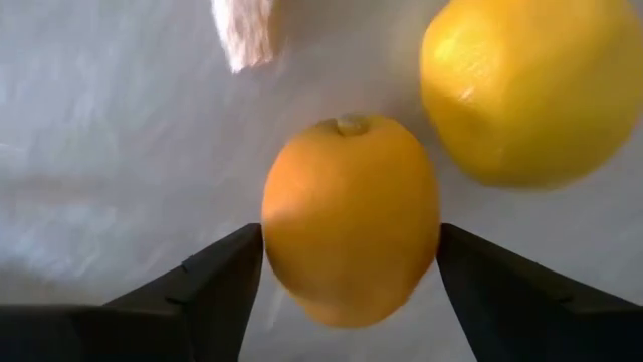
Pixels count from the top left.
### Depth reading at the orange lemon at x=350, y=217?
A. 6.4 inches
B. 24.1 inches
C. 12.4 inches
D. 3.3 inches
D

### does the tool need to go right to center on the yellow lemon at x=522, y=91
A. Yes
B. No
A

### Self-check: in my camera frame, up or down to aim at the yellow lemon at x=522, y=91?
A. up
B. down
A

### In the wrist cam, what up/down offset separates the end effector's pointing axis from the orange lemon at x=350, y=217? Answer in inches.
up by 0.7 inches

